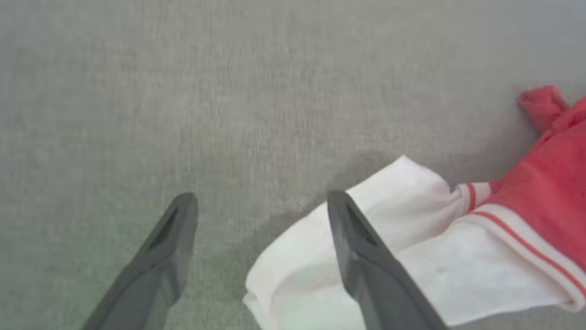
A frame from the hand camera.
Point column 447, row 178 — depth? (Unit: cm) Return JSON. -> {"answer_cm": 23.7}
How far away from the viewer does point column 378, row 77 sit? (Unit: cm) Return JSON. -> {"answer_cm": 25.1}
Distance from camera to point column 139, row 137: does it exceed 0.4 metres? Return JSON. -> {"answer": false}
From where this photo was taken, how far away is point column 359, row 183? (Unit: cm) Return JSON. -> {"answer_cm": 21.3}
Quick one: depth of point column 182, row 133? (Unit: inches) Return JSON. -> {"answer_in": 7.5}
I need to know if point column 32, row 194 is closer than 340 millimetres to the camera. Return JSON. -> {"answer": true}
